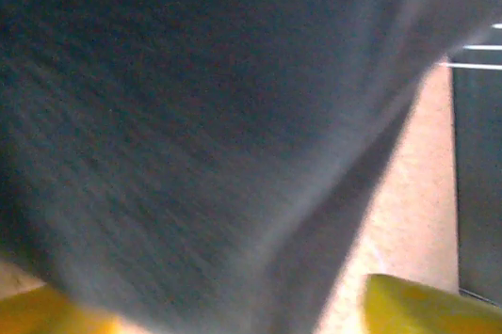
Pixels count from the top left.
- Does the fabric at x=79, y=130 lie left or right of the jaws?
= left
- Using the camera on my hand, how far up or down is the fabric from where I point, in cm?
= up 3.9
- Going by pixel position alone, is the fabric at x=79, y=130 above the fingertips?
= yes
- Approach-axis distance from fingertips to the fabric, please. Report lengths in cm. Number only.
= 1.2
